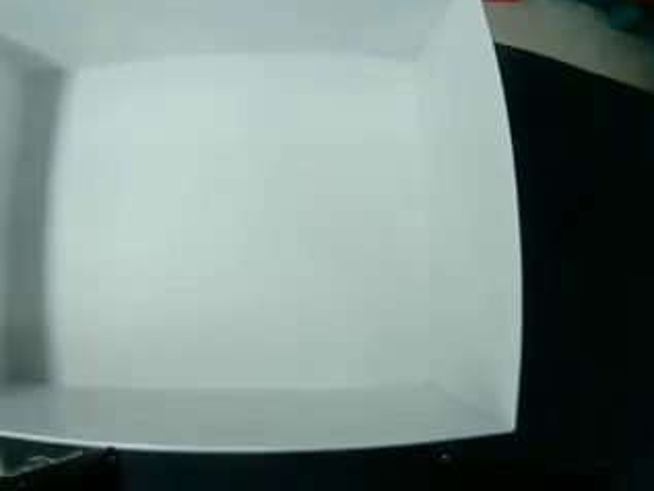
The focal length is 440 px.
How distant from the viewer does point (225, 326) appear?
0.33 m

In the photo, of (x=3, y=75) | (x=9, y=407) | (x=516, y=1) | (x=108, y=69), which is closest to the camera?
(x=9, y=407)

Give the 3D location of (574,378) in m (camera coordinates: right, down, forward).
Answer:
(0.249, 0.121, 0.368)

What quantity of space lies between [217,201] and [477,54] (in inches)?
8.84

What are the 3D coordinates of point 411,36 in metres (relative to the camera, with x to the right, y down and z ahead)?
(0.074, -0.178, 0.335)

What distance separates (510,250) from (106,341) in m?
0.30

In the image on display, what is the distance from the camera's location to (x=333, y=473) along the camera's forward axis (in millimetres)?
329

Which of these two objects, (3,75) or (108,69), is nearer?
(3,75)

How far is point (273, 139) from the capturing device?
354mm

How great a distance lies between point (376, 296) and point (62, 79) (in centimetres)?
35.1

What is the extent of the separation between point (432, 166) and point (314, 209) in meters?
0.10

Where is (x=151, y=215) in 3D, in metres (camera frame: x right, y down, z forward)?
(-0.141, -0.027, 0.335)

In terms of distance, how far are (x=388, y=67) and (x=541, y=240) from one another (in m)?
0.21

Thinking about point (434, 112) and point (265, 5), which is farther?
point (434, 112)

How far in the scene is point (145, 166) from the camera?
0.34m

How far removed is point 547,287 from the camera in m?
0.37

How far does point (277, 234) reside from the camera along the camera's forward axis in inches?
13.59

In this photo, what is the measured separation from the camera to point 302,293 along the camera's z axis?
342 millimetres

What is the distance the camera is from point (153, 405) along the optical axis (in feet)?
0.88

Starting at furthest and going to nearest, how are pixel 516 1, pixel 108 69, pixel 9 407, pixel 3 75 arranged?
1. pixel 516 1
2. pixel 108 69
3. pixel 3 75
4. pixel 9 407

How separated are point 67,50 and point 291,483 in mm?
426

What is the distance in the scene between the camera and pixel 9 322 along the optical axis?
12.08 inches

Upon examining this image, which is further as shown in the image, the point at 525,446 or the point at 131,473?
the point at 525,446
